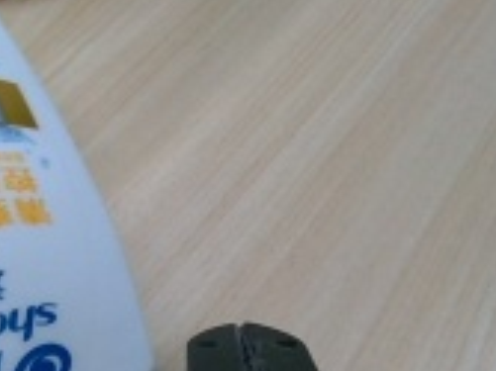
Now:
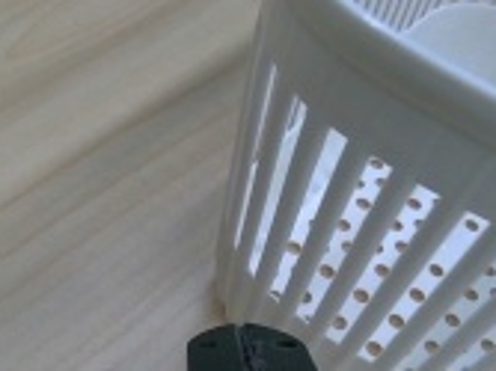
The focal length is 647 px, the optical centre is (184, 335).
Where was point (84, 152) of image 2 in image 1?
out of view
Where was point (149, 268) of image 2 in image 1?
out of view
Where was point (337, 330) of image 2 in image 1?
out of view
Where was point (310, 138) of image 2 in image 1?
out of view
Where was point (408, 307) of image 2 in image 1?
out of view
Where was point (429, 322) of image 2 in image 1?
out of view
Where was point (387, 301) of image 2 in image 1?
out of view
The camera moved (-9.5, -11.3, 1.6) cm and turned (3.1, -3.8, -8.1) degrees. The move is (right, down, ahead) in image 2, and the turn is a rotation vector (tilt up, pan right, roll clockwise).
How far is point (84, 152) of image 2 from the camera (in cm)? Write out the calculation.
Match in image 1: out of view, so can't triangulate
Depth ≈ 20.0 cm
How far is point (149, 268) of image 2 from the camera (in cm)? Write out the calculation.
Match in image 1: out of view, so can't triangulate
Depth ≈ 18.2 cm
